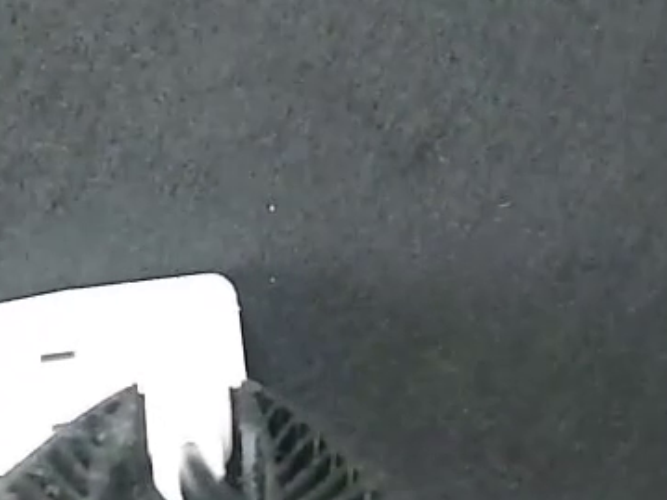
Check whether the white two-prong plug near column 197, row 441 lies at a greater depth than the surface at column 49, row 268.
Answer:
No
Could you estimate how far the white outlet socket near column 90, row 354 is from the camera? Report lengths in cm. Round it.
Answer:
13 centimeters
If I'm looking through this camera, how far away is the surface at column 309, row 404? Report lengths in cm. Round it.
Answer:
16 centimeters
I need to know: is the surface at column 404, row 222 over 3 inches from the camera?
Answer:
Yes
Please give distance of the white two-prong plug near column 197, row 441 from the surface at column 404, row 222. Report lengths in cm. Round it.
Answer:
6 centimeters
